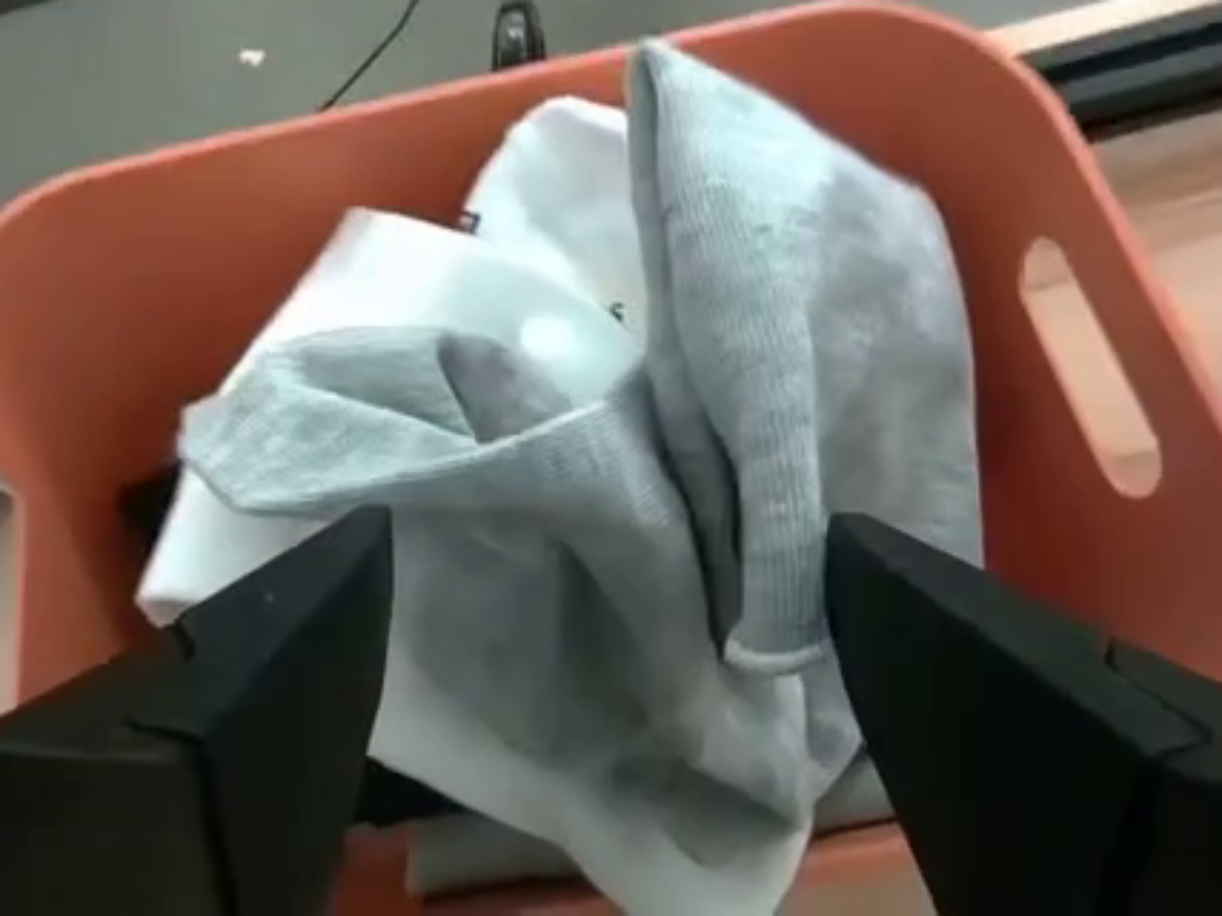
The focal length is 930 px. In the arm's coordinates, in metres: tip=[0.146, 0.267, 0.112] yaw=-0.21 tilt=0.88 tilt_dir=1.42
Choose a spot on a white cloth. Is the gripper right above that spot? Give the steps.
White cloth: at (379, 316)
Spot straight below the gripper: (614, 636)
Offset right in the image ≈ -0.036 m
Offset up in the image ≈ 0.053 m
Image right, in the arm's axes = (cos(yaw), sin(yaw)) = (cos(-0.21), sin(-0.21)) = (0.978, -0.208)
Image up, in the arm's axes = (-sin(yaw), cos(yaw)) = (0.208, 0.978)
Move = offset right × image right + offset up × image up = -0.036 × (0.978, -0.208) + 0.053 × (0.208, 0.978) = (-0.024, 0.059) m
Goal = tip + move = (0.146, 0.267) + (-0.024, 0.059) = (0.122, 0.326) m
Length of the move = √((-0.024)² + 0.059²) = 0.064 m
Lined up (within 0.02 m)? 0.064 ≥ 0.02, so no
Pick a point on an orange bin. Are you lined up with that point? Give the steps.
Orange bin: at (35, 316)
Spot straight below the gripper: (614, 636)
Offset right in the image ≈ -0.106 m
Offset up in the image ≈ 0.063 m
Image right, in the arm's axes = (cos(yaw), sin(yaw)) = (cos(-0.21), sin(-0.21)) = (0.978, -0.208)
Image up, in the arm's axes = (-sin(yaw), cos(yaw)) = (0.208, 0.978)
Move = offset right × image right + offset up × image up = -0.106 × (0.978, -0.208) + 0.063 × (0.208, 0.978) = (-0.091, 0.084) m
Goal = tip + move = (0.146, 0.267) + (-0.091, 0.084) = (0.055, 0.351) m
Length of the move = √((-0.091)² + 0.084²) = 0.124 m
Lined up (within 0.02 m)? 0.124 ≥ 0.02, so no
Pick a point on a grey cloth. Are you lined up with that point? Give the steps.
Grey cloth: at (754, 376)
Spot straight below the gripper: (614, 636)
Offset right in the image ≈ 0.018 m
Offset up in the image ≈ 0.020 m
Image right, in the arm's axes = (cos(yaw), sin(yaw)) = (cos(-0.21), sin(-0.21)) = (0.978, -0.208)
Image up, in the arm's axes = (-sin(yaw), cos(yaw)) = (0.208, 0.978)
Move = offset right × image right + offset up × image up = 0.018 × (0.978, -0.208) + 0.020 × (0.208, 0.978) = (0.022, 0.016) m
Goal = tip + move = (0.146, 0.267) + (0.022, 0.016) = (0.168, 0.283) m
Length of the move = √(0.022² + 0.016²) = 0.027 m
Lined up (within 0.02 m)? 0.027 ≥ 0.02, so no
